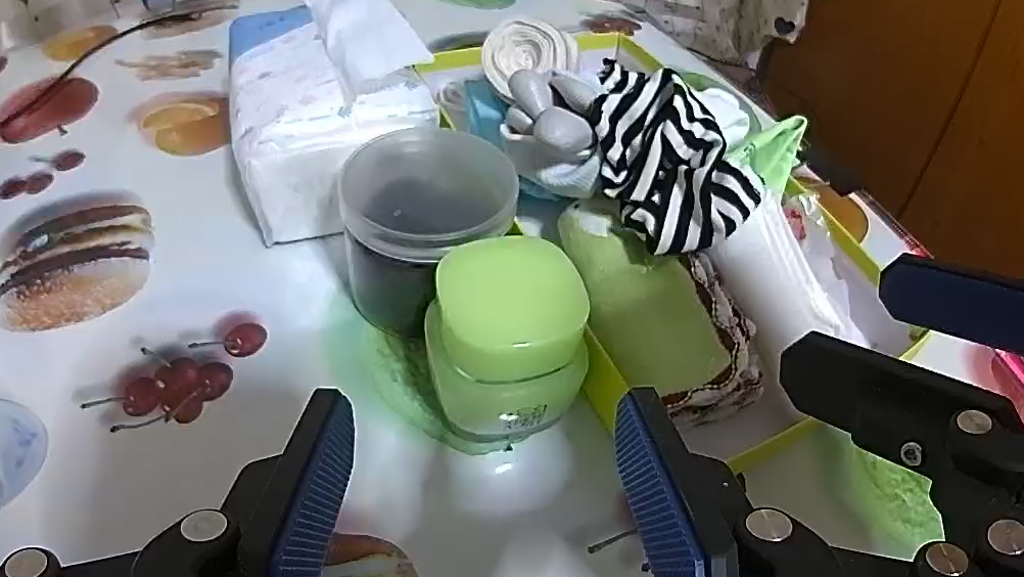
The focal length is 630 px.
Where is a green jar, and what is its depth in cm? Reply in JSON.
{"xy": [508, 318], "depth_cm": 19.2}
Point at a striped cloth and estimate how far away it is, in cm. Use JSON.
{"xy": [672, 179], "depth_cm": 23.9}
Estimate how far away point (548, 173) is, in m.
0.260
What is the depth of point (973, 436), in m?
0.076
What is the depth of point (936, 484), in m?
0.082
